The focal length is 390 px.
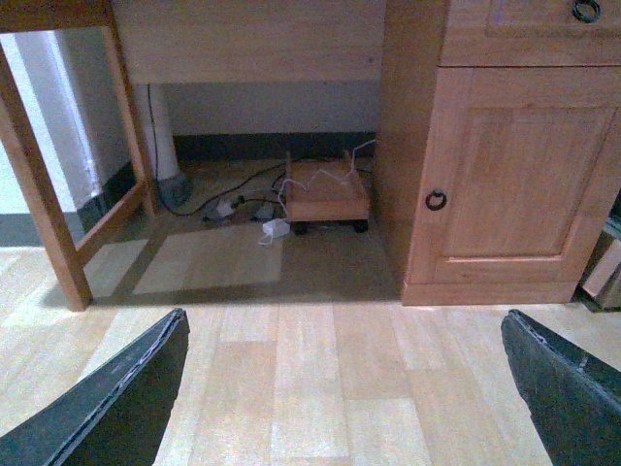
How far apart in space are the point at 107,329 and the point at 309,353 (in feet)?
1.527

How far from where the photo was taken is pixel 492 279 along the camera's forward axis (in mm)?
881

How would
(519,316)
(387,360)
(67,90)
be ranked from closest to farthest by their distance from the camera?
(519,316)
(387,360)
(67,90)

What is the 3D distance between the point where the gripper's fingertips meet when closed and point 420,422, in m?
0.663

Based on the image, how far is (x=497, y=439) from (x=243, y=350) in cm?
49.6

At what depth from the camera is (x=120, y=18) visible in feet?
3.478

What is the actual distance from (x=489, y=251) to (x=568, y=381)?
2.764 ft

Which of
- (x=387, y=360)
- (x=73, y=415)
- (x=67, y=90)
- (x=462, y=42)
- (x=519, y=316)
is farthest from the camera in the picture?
(x=67, y=90)

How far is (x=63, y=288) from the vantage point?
34.87 inches

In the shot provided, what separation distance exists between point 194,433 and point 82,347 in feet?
1.160

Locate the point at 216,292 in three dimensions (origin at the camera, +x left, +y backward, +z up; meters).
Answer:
(0.239, -0.985, -0.140)

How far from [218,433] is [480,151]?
69.9 cm

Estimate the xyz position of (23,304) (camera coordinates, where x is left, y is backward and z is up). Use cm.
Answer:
(71.5, -95.3, -16.6)

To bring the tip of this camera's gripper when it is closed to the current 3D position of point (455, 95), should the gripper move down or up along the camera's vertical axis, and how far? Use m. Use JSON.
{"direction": "up", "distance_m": 0.277}

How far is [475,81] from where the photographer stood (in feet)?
2.203

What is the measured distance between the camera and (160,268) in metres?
1.083

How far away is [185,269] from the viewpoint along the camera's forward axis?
107.7cm

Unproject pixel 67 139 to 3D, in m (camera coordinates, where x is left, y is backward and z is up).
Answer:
(0.704, -1.107, 0.285)

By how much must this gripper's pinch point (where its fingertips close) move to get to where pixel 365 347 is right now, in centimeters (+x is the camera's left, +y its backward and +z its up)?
(-10.8, -72.2, -21.0)

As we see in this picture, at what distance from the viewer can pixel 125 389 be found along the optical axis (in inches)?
2.84

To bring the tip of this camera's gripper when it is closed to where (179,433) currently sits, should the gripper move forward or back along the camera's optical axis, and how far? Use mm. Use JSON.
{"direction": "forward", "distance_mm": 551}

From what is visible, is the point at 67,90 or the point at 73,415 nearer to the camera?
the point at 73,415

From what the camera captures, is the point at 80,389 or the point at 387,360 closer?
the point at 80,389

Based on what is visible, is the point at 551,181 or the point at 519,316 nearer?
the point at 519,316

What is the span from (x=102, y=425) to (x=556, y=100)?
0.840 meters

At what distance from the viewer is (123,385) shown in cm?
7.2

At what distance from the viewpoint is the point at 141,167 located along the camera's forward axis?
1266 mm
